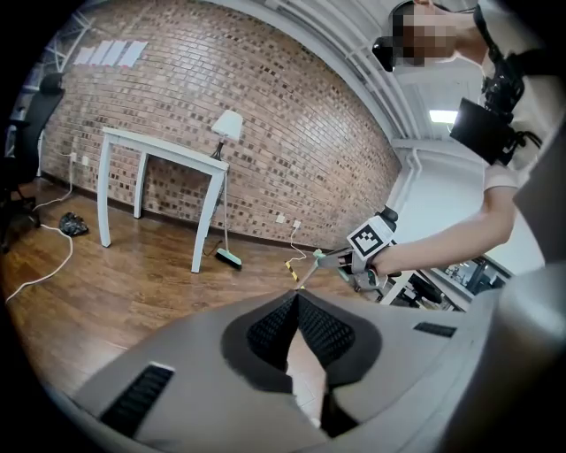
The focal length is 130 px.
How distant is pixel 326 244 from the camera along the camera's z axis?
2.154m

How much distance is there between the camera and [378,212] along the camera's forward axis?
5.487 feet

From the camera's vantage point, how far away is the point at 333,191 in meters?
1.748

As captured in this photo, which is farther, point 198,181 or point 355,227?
point 355,227

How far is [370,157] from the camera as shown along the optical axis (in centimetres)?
177.0

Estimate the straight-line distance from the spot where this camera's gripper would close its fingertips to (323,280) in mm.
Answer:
1480

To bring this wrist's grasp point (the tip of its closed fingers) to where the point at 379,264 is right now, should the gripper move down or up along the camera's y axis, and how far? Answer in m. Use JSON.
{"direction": "down", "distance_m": 0.041}

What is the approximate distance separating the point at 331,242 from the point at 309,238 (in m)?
0.512

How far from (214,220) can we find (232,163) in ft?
1.954

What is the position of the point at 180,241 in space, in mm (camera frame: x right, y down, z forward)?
(-927, 161, 945)

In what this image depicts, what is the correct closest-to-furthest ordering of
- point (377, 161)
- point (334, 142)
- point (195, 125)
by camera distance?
point (195, 125) → point (334, 142) → point (377, 161)

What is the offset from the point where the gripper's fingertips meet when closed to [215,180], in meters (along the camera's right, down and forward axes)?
(-0.404, -0.284, 0.529)

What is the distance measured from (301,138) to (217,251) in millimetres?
1360

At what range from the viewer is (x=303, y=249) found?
76.47 inches

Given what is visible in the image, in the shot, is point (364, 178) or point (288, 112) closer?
point (288, 112)

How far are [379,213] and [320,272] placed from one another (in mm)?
1151

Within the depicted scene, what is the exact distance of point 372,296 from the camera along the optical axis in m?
1.420

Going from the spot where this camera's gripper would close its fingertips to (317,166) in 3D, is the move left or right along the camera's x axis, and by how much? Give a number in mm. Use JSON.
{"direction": "right", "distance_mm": 315}

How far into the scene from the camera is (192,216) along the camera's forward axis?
1.136 metres

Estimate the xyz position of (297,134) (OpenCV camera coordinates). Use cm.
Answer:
(8.2, -91.6, 123.4)

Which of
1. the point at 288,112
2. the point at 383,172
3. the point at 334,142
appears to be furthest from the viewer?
the point at 383,172

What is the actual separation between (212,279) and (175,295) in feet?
0.910

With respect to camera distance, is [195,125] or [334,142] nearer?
[195,125]

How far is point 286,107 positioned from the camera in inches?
41.76

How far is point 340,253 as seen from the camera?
0.329 meters

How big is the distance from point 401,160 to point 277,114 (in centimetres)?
269.3

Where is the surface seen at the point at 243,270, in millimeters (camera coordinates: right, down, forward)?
(-386, 397, 1050)
